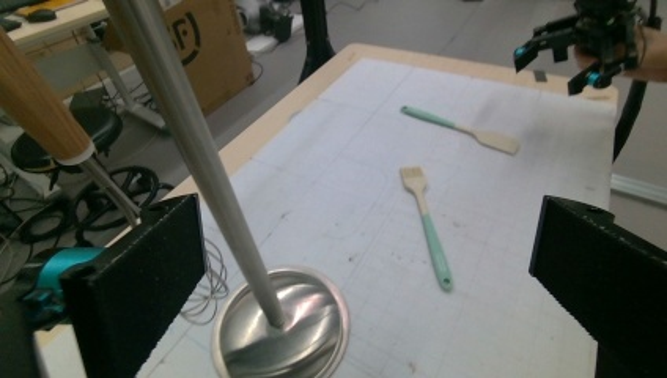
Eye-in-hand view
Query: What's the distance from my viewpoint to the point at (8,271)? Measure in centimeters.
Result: Maybe 123.3 cm.
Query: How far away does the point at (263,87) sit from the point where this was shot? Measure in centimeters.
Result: 200.5 cm from the camera.
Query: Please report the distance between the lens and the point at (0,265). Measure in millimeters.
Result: Around 1254 mm.
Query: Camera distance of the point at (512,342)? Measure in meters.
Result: Its depth is about 0.338 m.
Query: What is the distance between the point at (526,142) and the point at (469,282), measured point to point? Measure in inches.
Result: About 11.1 in.
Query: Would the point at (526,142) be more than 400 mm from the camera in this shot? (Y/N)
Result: Y.
